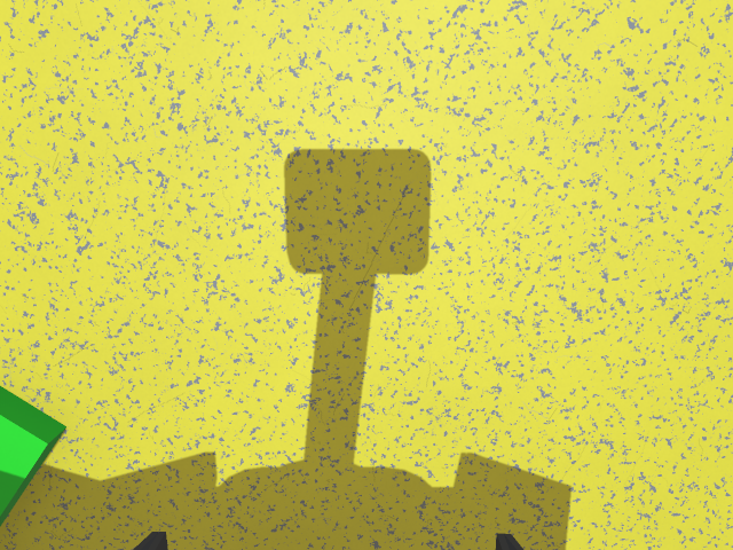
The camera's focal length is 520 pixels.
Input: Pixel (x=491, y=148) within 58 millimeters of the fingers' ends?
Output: no
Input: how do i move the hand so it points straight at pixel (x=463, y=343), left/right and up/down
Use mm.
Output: right: 35 millimeters / up: 33 millimeters
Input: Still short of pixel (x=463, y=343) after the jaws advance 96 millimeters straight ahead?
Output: no
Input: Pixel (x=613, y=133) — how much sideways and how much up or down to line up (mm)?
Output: right: 72 millimeters / up: 91 millimeters
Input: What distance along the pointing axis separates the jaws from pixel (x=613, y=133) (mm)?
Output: 43 millimeters
